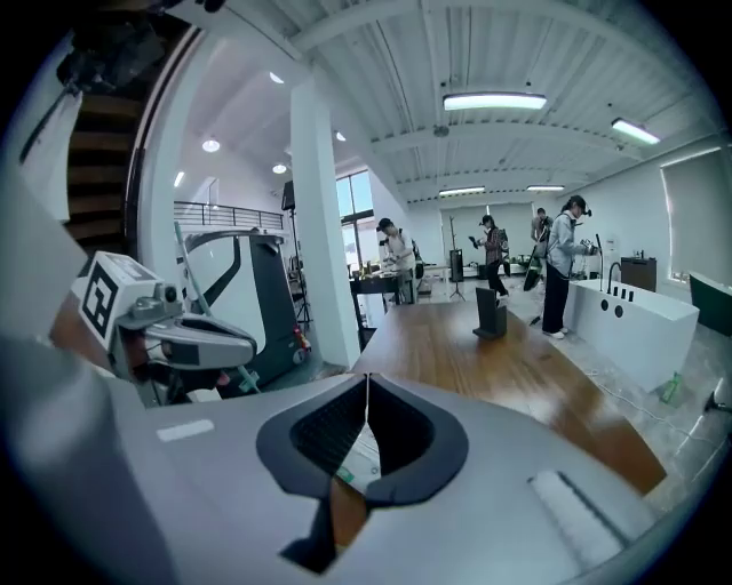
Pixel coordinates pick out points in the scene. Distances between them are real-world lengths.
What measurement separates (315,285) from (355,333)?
19.42 inches

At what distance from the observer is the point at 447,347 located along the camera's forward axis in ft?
1.60

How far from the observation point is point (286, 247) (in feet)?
21.15

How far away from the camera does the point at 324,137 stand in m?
1.01

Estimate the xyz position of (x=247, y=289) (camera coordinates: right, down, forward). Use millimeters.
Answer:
(-776, 9, 970)

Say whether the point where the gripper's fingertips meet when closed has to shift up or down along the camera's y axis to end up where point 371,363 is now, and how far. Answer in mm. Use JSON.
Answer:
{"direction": "down", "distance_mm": 165}

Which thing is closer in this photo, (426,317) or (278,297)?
(426,317)

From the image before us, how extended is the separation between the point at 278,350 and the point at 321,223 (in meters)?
0.94

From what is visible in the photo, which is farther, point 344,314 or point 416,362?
point 344,314

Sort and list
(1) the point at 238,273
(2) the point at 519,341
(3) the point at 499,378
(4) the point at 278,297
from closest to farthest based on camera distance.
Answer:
1. (3) the point at 499,378
2. (2) the point at 519,341
3. (1) the point at 238,273
4. (4) the point at 278,297

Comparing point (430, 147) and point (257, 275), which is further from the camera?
point (430, 147)

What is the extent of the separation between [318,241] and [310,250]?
9.2cm

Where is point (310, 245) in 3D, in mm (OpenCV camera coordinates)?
(-395, -295, 1119)

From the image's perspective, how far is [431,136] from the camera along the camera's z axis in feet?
6.38

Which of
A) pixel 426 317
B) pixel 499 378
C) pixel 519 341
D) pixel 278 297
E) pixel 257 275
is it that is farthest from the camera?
pixel 278 297

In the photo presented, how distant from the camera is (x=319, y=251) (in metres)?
1.10

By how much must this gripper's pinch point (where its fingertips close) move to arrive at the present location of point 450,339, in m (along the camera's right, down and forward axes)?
(0.282, 0.122, 0.429)

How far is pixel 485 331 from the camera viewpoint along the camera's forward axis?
523 mm

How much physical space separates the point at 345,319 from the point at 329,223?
67.7cm

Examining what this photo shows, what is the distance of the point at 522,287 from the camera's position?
11.397ft

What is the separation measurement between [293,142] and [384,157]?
2489 millimetres

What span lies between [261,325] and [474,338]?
1.19 m

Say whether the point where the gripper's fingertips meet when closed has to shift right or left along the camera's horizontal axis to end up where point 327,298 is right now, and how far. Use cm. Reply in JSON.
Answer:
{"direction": "left", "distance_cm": 27.3}

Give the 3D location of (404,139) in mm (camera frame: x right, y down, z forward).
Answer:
(542, -2247, 2092)

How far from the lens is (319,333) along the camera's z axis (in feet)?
4.11

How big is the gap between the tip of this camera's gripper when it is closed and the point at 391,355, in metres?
0.43

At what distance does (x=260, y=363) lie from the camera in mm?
985
